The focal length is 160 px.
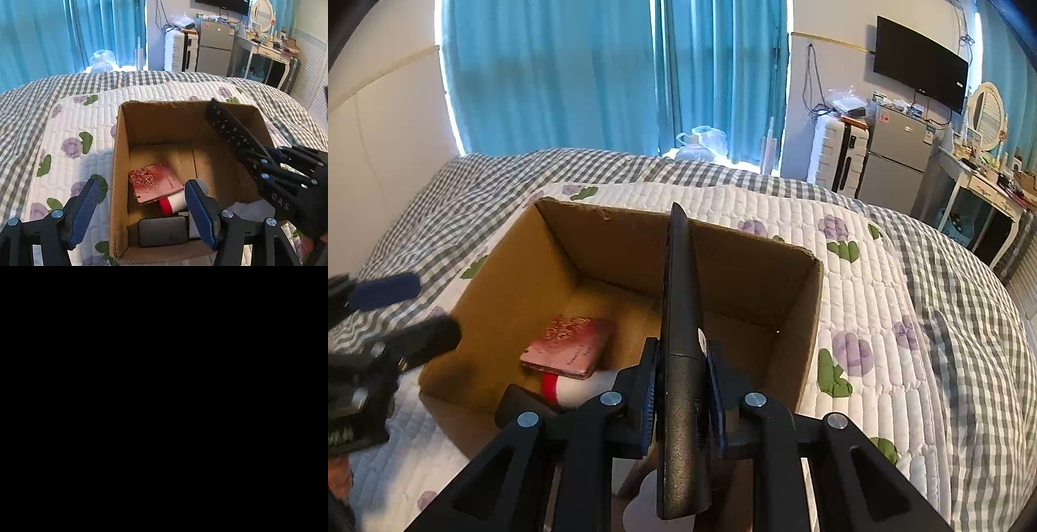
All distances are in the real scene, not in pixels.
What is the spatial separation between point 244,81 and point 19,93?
2.529ft

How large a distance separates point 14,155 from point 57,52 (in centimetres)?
157.6

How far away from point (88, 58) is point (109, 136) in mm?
2036

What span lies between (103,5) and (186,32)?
106.4cm

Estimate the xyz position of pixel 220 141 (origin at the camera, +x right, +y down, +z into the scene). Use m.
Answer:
(0.117, 0.016, 0.319)

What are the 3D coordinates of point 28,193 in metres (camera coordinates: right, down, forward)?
(-0.206, 0.093, 0.173)

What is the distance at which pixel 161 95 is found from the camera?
1.273ft

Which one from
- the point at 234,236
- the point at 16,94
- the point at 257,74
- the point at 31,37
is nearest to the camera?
the point at 234,236

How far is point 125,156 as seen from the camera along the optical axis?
231 mm

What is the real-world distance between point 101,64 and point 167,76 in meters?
1.160

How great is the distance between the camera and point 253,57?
1805mm

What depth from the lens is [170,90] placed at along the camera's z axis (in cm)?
39.8

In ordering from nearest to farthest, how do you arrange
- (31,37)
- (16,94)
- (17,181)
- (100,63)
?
(17,181) → (16,94) → (31,37) → (100,63)

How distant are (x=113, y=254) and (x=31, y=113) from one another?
0.354 meters

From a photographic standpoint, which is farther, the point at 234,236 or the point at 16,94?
the point at 16,94

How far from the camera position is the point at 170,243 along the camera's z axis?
17.5 centimetres

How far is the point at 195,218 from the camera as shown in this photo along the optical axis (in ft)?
0.293

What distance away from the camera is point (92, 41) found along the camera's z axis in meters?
1.687

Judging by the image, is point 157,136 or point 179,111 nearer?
point 179,111

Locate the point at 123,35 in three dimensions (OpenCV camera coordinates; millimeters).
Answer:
(-464, -1234, 1740)

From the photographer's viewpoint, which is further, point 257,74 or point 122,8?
point 257,74

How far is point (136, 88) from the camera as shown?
15.56 inches

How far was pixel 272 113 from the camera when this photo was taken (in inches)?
16.08
